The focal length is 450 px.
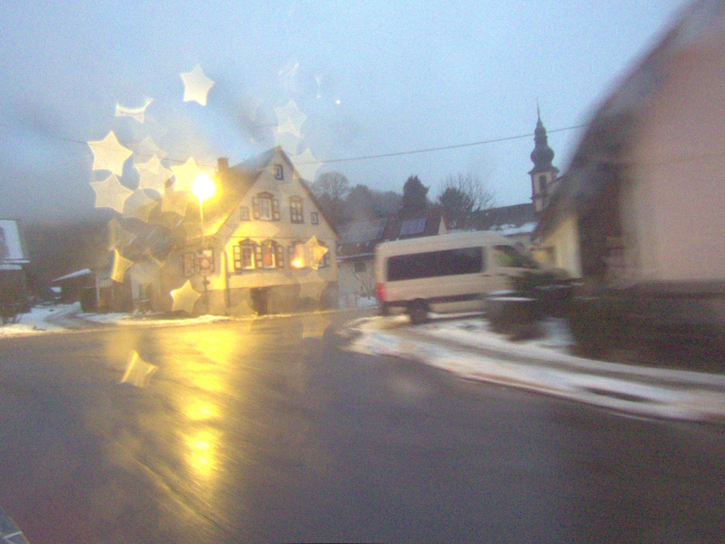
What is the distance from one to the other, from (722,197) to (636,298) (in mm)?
1821

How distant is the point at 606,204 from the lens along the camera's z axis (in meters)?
9.85

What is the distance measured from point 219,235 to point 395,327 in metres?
12.8

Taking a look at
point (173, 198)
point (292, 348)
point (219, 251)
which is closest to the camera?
point (292, 348)

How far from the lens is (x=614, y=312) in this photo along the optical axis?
290 inches

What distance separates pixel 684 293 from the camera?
6.75 m

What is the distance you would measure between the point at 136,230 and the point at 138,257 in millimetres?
7459

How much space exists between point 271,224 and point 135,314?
44.2 feet

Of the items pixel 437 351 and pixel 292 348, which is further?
pixel 292 348

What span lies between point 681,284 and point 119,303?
35.3m

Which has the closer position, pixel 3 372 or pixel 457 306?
pixel 3 372

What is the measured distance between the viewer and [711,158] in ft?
22.2

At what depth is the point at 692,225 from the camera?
6.83m

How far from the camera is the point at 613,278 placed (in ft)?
32.9

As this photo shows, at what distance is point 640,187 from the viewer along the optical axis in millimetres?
7264

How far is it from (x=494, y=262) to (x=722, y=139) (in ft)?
23.4

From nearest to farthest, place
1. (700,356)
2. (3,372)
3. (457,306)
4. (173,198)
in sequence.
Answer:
(700,356), (3,372), (457,306), (173,198)

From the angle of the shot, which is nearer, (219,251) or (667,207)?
(667,207)

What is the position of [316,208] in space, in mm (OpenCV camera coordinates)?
(-3012, -4003, 29011)

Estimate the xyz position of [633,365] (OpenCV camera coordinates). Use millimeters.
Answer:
(4069, 1361, 7089)

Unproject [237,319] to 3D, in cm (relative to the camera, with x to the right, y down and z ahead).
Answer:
(-677, 251, 2400)

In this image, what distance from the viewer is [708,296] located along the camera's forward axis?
657cm

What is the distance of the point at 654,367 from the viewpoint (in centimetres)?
689
